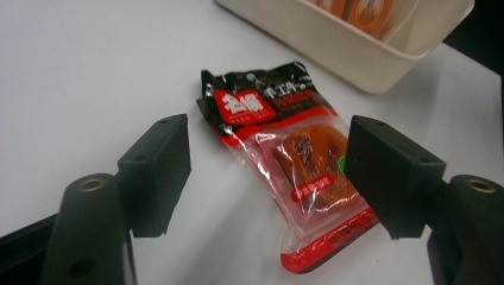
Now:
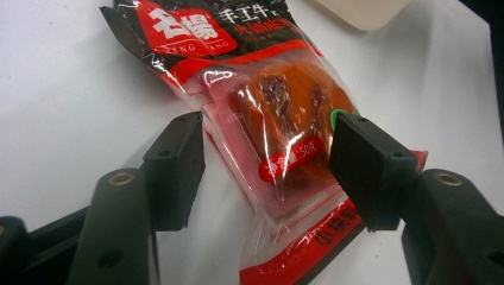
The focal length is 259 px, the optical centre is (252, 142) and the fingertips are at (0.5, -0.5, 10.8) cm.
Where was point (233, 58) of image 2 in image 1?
[273, 124]
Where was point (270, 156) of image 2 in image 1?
[297, 186]
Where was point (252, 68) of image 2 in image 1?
[286, 130]
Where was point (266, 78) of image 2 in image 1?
[297, 138]
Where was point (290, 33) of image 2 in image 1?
[313, 102]
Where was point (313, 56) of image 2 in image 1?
[330, 118]
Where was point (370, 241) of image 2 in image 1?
[373, 251]
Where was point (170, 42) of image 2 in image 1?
[234, 116]
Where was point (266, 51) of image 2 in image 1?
[296, 117]
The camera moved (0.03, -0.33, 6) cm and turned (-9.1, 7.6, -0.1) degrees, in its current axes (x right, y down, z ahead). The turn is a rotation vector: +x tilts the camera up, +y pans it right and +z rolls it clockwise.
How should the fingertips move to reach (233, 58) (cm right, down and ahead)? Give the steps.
Match in image 1: (273, 124)
Lens distortion: small
Without the rotation = (273, 124) rotated by (9.1, -7.6, 0.1) degrees = (239, 82)
Disparity in y = 82 - 58 = 24 px
Pixels from centre = 82 - 142 = -60 px
Depth = (focal length * move down - pixels from centre * move ahead) / disparity = (259 * (-0.33) - (-60) * 6) / 24 = (-85.47 - (-360)) / 24 = 274.53 / 24 = 11.4 cm
Right of the camera = (x - centre x) * depth / focal length = (233 - 252) * 11.4 / 259 = -0.8 cm
Down from the camera = (y - centre y) * depth / focal length = (58 - 142) * 11.4 / 259 = -3.7 cm
Offset = (right, down, depth) - fingertips = (-0.8, -3.7, 11.4) - (0.5, -0.5, 10.8) = (-1.3, -3.2, 0.6) cm
Between the fingers? no
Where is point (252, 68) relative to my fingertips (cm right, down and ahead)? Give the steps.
Match in image 1: (286, 130)
Lens distortion: small
Without the rotation = (286, 130) rotated by (9.1, -7.6, 0.1) degrees = (252, 88)
Disparity in y = 88 - 68 = 20 px
Pixels from centre = 88 - 142 = -54 px
Depth = (focal length * move down - pixels from centre * move ahead) / disparity = (259 * (-0.33) - (-54) * 6) / 20 = (-85.47 - (-324)) / 20 = 238.53 / 20 = 11.9 cm
Right of the camera = (x - centre x) * depth / focal length = (252 - 252) * 11.9 / 259 = 0.0 cm
Down from the camera = (y - centre y) * depth / focal length = (68 - 142) * 11.9 / 259 = -3.4 cm
Offset = (right, down, depth) - fingertips = (0.0, -3.4, 11.9) - (0.5, -0.5, 10.8) = (-0.5, -2.9, 1.1) cm
Between the fingers? no
